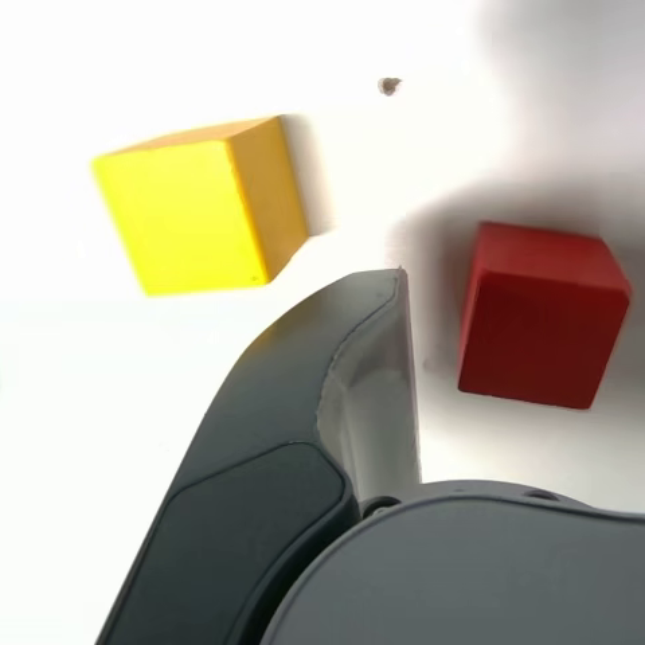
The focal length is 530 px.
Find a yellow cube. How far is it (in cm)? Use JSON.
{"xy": [204, 202], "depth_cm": 13.5}
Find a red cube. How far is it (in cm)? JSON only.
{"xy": [547, 301], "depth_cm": 13.6}
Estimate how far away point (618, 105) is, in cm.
14.8
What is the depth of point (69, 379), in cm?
22.9
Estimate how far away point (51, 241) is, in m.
0.195
